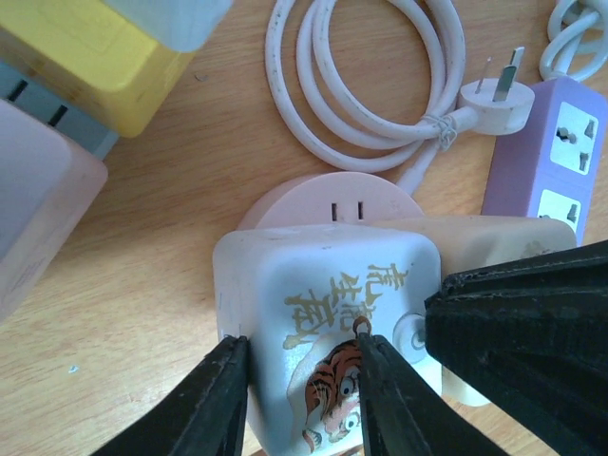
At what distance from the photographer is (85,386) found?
15.2cm

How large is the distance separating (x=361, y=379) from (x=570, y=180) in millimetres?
190

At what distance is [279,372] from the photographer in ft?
0.288

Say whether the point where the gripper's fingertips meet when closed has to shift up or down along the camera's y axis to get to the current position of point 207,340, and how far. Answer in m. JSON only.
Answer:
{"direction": "down", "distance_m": 0.019}

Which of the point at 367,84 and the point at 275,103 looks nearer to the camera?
the point at 275,103

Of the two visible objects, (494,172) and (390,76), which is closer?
(390,76)

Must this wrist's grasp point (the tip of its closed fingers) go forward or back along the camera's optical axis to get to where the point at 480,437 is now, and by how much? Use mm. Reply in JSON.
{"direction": "back", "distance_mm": 44}

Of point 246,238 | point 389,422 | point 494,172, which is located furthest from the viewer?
point 494,172

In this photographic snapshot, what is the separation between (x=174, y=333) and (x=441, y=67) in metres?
0.189

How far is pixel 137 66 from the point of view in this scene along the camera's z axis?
0.245 ft

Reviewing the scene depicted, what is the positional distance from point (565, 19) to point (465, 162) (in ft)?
0.382

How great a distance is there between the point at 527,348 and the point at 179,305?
134 millimetres

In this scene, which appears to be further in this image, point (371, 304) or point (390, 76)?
point (390, 76)

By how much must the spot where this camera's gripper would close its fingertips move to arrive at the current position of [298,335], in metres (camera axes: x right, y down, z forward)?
(-0.001, -0.007, -0.006)

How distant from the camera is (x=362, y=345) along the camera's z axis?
88 mm

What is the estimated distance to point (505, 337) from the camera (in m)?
0.081

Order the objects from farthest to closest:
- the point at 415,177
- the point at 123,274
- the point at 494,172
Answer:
1. the point at 494,172
2. the point at 415,177
3. the point at 123,274

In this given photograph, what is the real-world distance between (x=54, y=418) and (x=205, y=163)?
12.1 centimetres

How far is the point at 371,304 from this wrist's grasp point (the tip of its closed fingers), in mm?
22

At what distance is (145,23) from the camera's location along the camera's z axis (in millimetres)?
70

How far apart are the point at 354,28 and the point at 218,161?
0.098 m

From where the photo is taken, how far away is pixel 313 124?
180 mm

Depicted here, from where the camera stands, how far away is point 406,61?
19.8cm

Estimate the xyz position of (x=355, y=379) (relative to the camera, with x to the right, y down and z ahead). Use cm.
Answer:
(1.4, 3.9, 9.4)

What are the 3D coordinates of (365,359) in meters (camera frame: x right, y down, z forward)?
(0.015, 0.031, 0.084)

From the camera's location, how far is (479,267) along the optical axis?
0.363 ft

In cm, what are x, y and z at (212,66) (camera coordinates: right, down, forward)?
(-3.9, -7.0, 16.3)
